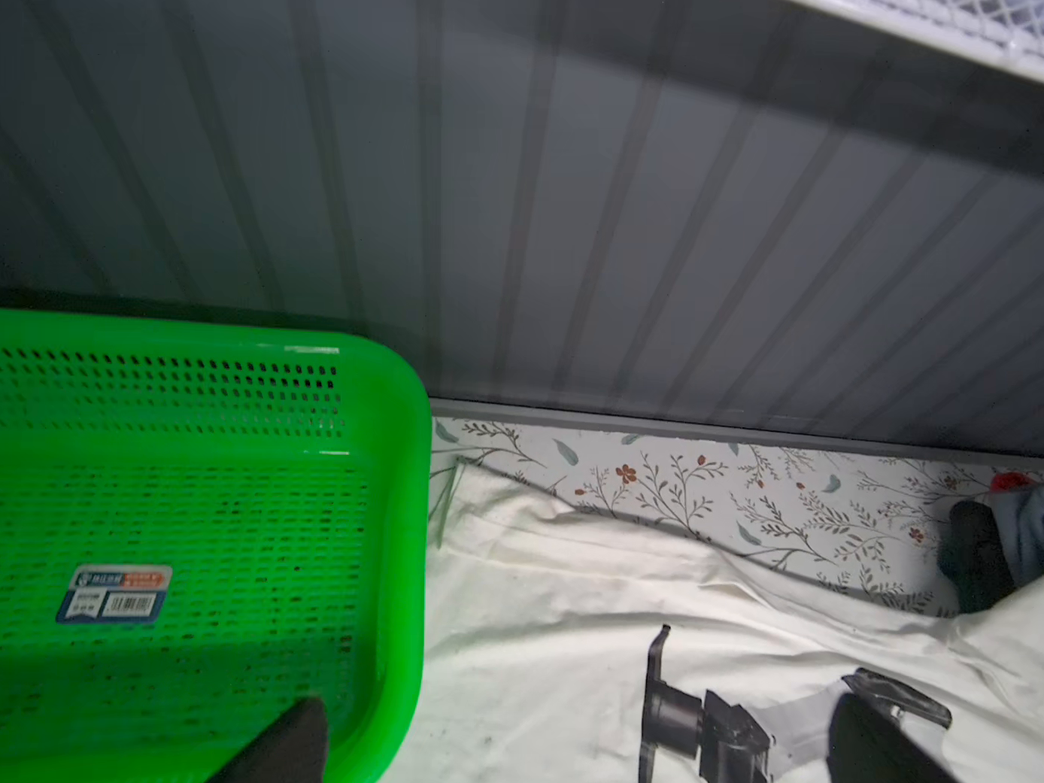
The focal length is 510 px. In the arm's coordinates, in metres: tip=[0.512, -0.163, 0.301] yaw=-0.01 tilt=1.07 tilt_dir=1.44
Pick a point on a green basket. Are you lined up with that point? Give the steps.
Green basket: at (60, 443)
Going straight down, the gripper lands at: (475, 781)
Offset right in the picture: about -0.307 m
Offset up in the picture: about 0.186 m
Picture right, in the arm's axes = (cos(yaw), sin(yaw)) = (cos(-0.01), sin(-0.01)) = (1.000, -0.010)
Picture up, in the arm's axes = (-sin(yaw), cos(yaw)) = (0.010, 1.000)
Move = offset right * picture right + offset up * picture up = -0.307 * (1.000, -0.010) + 0.186 * (0.010, 1.000) = (-0.305, 0.189) m
New position = tip + move = (0.512, -0.163) + (-0.305, 0.189) = (0.207, 0.026) m
Length of the move = sqrt((-0.305)^2 + 0.189^2) = 0.359 m
Lined up (within 0.02 m)? 0.359 >= 0.02, so no
